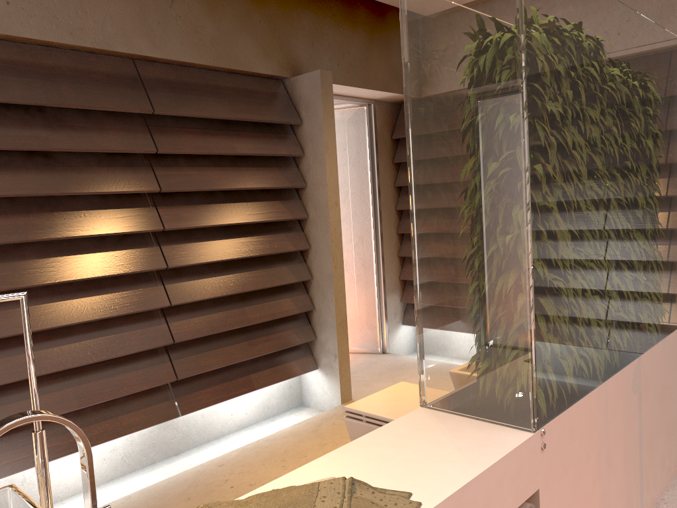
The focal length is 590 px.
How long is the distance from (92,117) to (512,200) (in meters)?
2.07

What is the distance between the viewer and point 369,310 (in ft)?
15.4

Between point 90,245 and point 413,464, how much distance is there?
195 cm

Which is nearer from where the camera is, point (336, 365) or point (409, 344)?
point (336, 365)

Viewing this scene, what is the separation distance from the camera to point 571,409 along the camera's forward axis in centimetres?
165

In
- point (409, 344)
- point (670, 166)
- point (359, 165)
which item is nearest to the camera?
point (670, 166)

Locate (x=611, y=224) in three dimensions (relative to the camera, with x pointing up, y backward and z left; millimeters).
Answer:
(93, -1855, -865)

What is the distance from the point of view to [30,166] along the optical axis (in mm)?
2495

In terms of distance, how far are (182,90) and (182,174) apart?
0.44 metres

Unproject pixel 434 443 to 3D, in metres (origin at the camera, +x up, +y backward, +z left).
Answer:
(-0.47, -1.46, -0.24)

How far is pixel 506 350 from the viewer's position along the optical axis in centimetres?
151

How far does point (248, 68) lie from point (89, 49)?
2.95 ft

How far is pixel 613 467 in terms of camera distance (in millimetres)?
1899

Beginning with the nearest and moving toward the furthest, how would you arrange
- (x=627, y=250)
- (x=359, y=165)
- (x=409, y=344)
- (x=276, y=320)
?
(x=627, y=250), (x=276, y=320), (x=359, y=165), (x=409, y=344)

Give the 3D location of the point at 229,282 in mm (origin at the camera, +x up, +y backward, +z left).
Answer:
(-154, -3210, 595)

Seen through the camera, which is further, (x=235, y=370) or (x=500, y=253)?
(x=235, y=370)

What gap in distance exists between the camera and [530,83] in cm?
143

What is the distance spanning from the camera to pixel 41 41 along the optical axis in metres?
2.55

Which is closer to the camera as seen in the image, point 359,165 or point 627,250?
point 627,250

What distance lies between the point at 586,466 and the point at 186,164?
2296 millimetres

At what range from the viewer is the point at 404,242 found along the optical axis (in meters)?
4.78

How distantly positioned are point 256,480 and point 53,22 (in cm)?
222

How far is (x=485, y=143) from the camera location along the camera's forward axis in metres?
1.48
